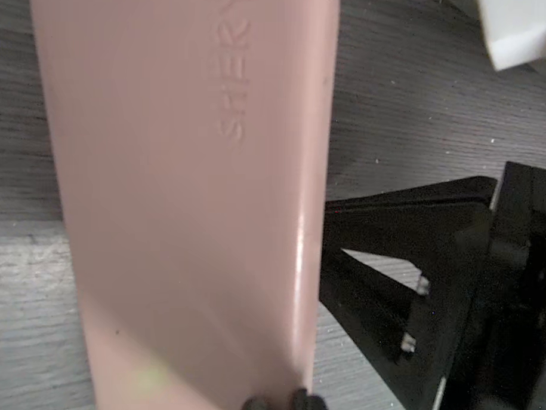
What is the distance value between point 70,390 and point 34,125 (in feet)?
0.296

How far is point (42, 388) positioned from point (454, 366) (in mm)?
136

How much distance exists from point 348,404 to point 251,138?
0.201 m

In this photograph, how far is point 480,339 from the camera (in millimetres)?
106

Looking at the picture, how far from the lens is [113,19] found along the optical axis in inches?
3.14

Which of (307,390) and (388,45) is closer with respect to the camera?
(307,390)

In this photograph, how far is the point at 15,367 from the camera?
0.135 meters

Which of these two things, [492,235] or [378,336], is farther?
[378,336]

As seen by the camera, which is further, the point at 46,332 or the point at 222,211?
the point at 46,332

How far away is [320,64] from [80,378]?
0.453 feet

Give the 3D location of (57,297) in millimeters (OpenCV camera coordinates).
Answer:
(-72, 29, 134)

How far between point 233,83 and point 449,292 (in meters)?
0.076

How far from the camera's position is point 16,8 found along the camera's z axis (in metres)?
0.105

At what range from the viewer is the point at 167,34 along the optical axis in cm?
7.5

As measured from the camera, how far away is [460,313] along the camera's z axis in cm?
10.6

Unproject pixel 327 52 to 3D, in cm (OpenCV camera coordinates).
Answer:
(0.9, -2.4, 6.8)

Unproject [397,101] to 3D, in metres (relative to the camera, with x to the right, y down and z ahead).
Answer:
(0.056, -0.044, 0.178)

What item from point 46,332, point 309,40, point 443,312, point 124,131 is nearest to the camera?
point 309,40

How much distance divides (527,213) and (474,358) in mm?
40

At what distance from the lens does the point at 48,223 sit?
12.6cm

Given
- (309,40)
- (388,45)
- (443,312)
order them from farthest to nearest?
(388,45), (443,312), (309,40)

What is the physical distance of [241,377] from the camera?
92 mm

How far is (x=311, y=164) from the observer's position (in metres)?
0.073
